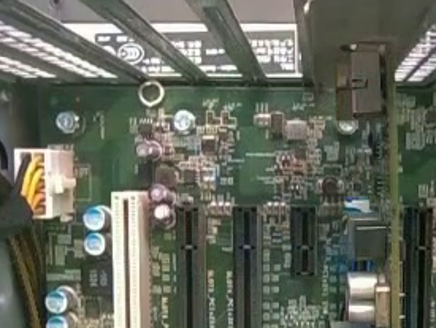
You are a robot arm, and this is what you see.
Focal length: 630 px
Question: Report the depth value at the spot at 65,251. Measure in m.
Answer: 0.237 m

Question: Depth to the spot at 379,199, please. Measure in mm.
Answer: 221 mm

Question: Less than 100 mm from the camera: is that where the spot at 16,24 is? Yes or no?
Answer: No

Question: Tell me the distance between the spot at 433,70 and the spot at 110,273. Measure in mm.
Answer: 132 mm

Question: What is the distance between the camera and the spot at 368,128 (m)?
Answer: 0.222 m

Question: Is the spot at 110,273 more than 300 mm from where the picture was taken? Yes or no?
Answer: No

